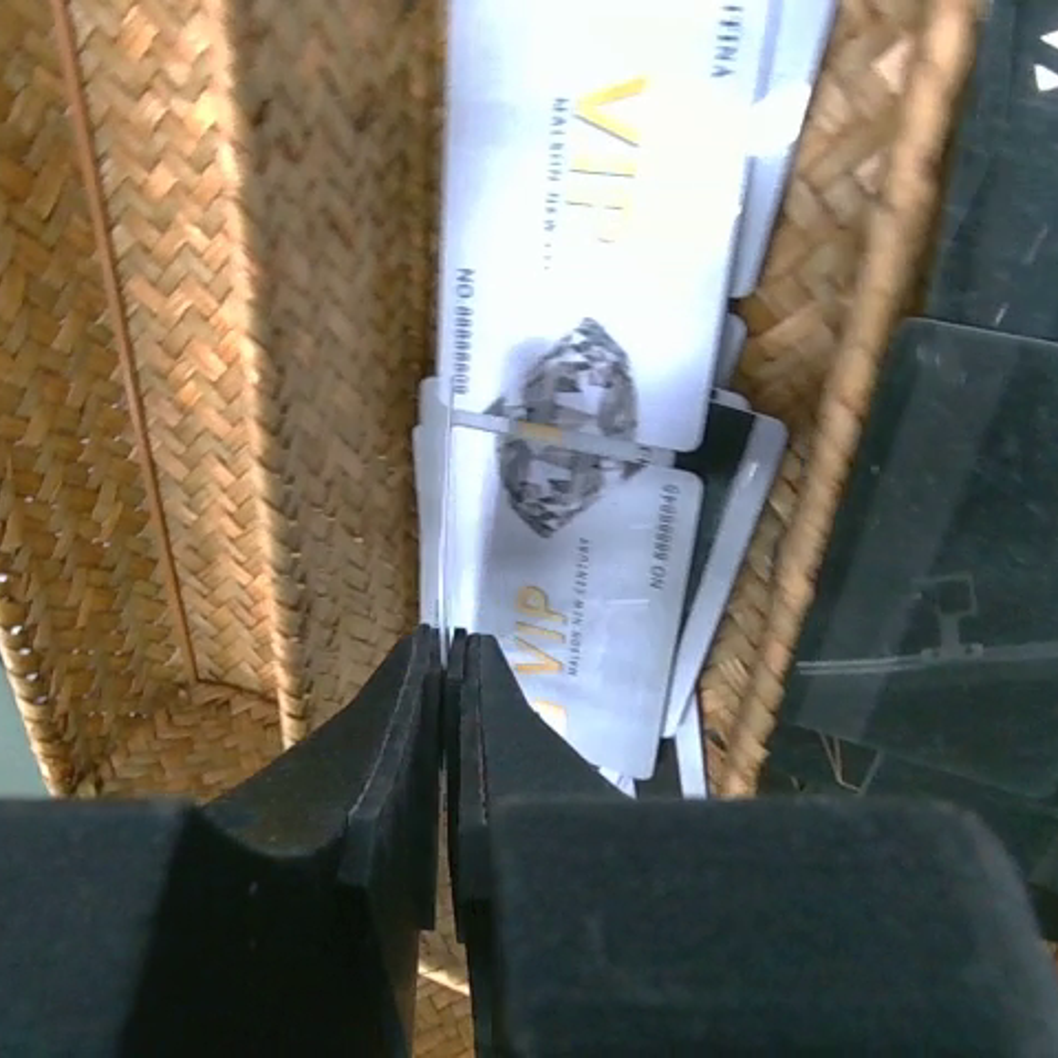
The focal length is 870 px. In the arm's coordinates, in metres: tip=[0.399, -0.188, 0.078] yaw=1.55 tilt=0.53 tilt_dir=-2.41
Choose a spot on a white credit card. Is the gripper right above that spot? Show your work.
White credit card: pixel (598, 144)
Spot straight below the gripper: (537, 534)
Error right in the picture ≈ 0.008 m
Error up in the picture ≈ 0.077 m
Picture right, in the arm's axes = (cos(yaw), sin(yaw)) = (cos(1.55), sin(1.55)) = (0.021, 1.000)
Picture up, in the arm's axes = (-sin(yaw), cos(yaw)) = (-1.000, 0.021)
Move = error right × picture right + error up × picture up = 0.008 × (0.021, 1.000) + 0.077 × (-1.000, 0.021) = (-0.077, 0.010) m
Goal = tip + move = (0.399, -0.188) + (-0.077, 0.010) = (0.322, -0.178) m
Length of the move = √((-0.077)² + 0.010²) = 0.078 m
Lined up (within 0.02 m)? 0.078 ≥ 0.02, so no
